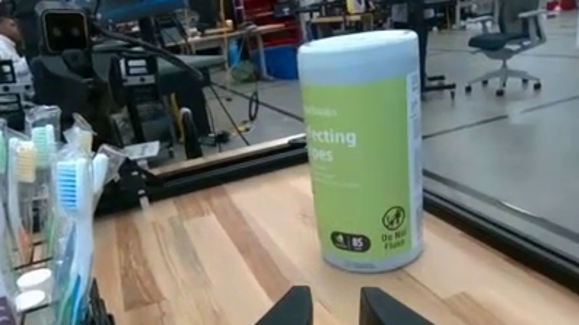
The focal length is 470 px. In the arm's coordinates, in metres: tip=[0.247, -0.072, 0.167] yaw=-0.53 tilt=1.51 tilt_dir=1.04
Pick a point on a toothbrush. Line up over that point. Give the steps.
Toothbrush: at (22, 152)
Going straight down, the gripper lands: below the picture
Offset right in the picture ≈ -0.193 m
Offset up in the picture ≈ 0.219 m
Picture right, in the arm's axes = (cos(yaw), sin(yaw)) = (cos(-0.53), sin(-0.53)) = (0.863, -0.506)
Picture up, in the arm's axes = (-sin(yaw), cos(yaw)) = (0.506, 0.863)
Move = offset right × picture right + offset up × picture up = -0.193 × (0.863, -0.506) + 0.219 × (0.506, 0.863) = (-0.056, 0.287) m
Goal = tip + move = (0.247, -0.072) + (-0.056, 0.287) = (0.191, 0.215) m
Length of the move = √((-0.056)² + 0.287²) = 0.292 m
Lined up to begin with (within 0.02 m)? 0.292 ≥ 0.02, so no
